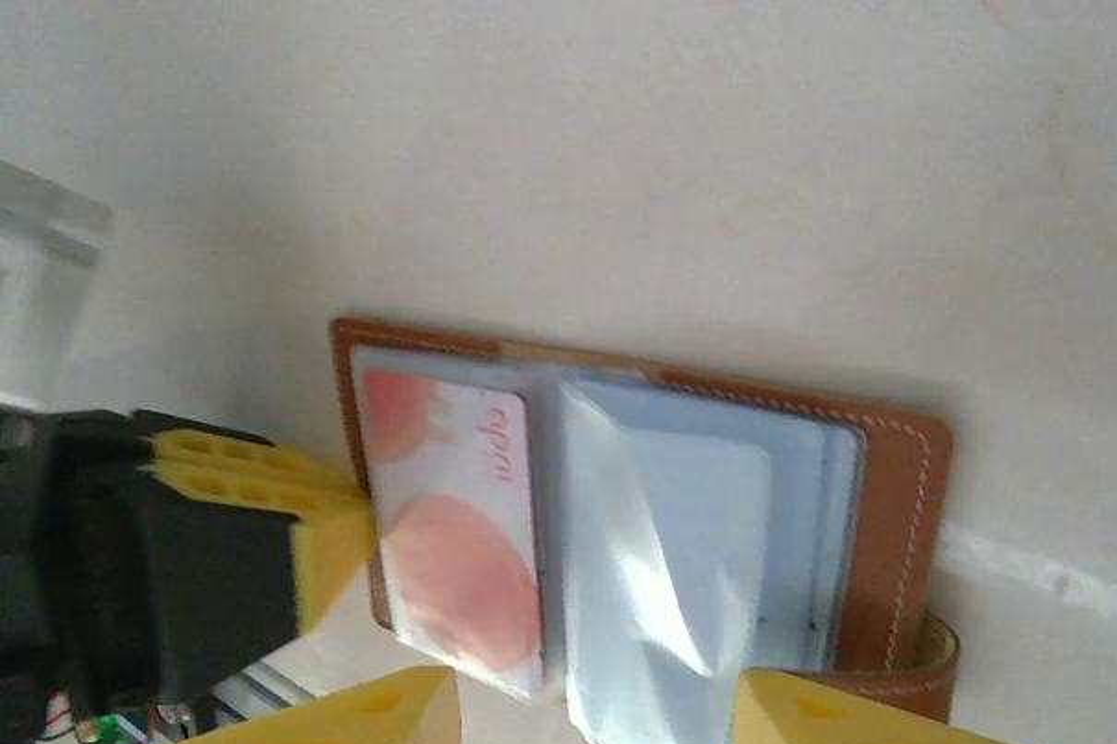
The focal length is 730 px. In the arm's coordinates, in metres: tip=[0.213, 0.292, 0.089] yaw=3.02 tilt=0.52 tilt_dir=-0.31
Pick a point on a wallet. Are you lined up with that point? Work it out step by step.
Wallet: pixel (852, 471)
Going straight down, the gripper lands at: (751, 512)
Offset right in the picture ≈ 0.018 m
Offset up in the picture ≈ 0.012 m
Picture right, in the arm's axes = (cos(yaw), sin(yaw)) = (cos(3.02), sin(3.02)) = (-0.993, 0.121)
Picture up, in the arm's axes = (-sin(yaw), cos(yaw)) = (-0.121, -0.993)
Move = offset right * picture right + offset up * picture up = 0.018 * (-0.993, 0.121) + 0.012 * (-0.121, -0.993) = (-0.019, -0.010) m
Target = tip + move = (0.213, 0.292) + (-0.019, -0.010) = (0.194, 0.282) m
Distance to move = sqrt((-0.019)^2 + (-0.010)^2) = 0.021 m
Lined up (within 0.02 m)? 0.021 >= 0.02, so no
